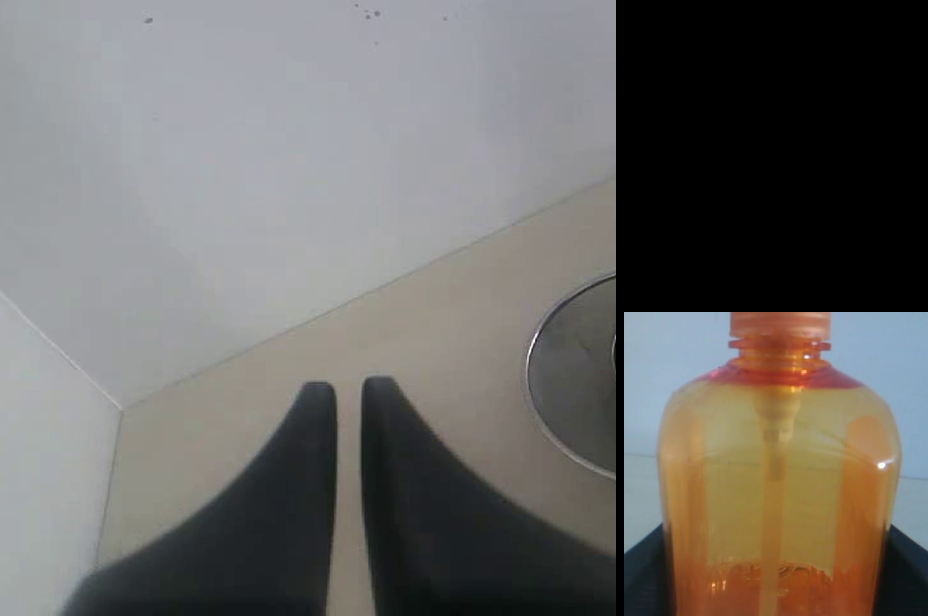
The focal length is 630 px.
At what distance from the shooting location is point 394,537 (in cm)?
6.3

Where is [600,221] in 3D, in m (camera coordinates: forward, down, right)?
(0.677, -0.095, 0.321)

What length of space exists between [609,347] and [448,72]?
32.2 cm

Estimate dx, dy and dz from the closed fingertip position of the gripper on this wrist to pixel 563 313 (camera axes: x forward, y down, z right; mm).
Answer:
(419, -21, 213)

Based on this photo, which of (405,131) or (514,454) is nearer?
(514,454)

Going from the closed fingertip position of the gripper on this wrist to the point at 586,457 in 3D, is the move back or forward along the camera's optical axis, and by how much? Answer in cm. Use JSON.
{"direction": "forward", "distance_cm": 31.8}

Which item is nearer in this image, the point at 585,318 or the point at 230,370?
the point at 585,318

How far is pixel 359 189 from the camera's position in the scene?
0.70m

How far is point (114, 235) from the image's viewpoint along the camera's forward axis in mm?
707

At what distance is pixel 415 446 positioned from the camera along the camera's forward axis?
8.7cm

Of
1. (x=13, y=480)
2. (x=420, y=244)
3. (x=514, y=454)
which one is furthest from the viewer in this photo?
(x=420, y=244)

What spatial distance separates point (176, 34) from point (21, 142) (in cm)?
18.9

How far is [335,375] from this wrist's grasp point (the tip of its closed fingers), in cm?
58.9

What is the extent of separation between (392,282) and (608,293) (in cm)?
29.2

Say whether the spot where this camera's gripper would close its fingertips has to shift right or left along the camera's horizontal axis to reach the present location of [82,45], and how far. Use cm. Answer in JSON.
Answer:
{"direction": "left", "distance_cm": 21.5}

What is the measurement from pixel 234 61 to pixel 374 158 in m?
0.18

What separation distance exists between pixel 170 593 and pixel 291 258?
70.2 centimetres

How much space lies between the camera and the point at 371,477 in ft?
0.28

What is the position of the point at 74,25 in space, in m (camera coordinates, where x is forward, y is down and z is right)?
(0.579, -0.256, -0.211)

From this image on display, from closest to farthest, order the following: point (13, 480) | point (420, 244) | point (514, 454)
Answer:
1. point (514, 454)
2. point (13, 480)
3. point (420, 244)

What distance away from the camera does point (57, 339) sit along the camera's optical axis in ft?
2.57

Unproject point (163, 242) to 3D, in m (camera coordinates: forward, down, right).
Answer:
(0.720, -0.073, -0.162)

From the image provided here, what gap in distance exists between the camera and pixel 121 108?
62.6cm

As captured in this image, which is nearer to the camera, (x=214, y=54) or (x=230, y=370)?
(x=214, y=54)

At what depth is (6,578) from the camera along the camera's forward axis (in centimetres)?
60.0

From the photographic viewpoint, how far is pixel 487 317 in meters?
0.66

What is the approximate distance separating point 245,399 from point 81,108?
14.09 inches
